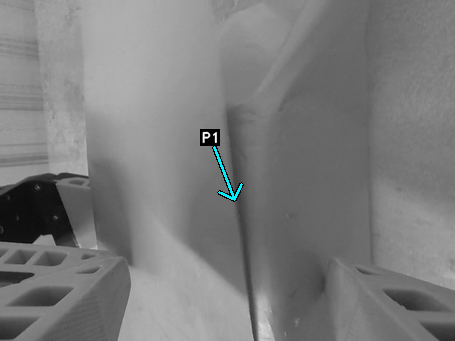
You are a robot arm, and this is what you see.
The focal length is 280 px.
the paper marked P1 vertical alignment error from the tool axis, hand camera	up by 0.024m
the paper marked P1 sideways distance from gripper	right by 0.002m
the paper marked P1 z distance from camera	0.089m
